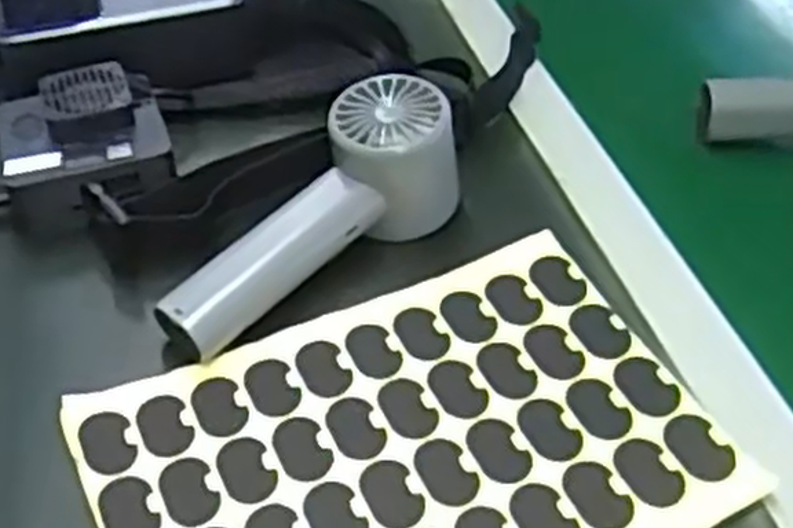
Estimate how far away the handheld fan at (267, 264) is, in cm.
46.0
